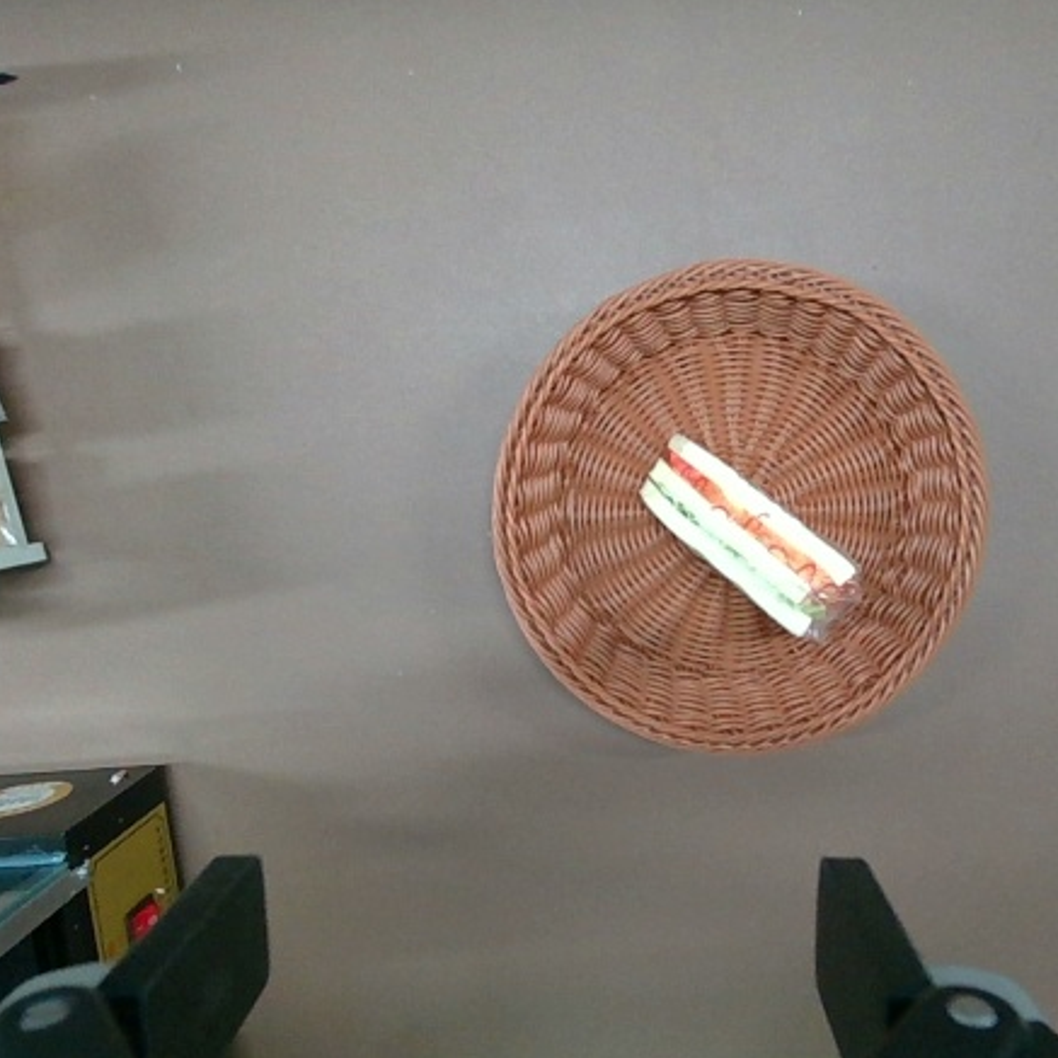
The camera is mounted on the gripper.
Query: Would the reddish-brown wicker basket near (775, 364) be too wide to fit between fingers spread 460 mm apart?
Result: nope
Query: If the camera stays put, does the reddish-brown wicker basket near (775, 364) need to go right or left to end up horizontally centred?
Result: left
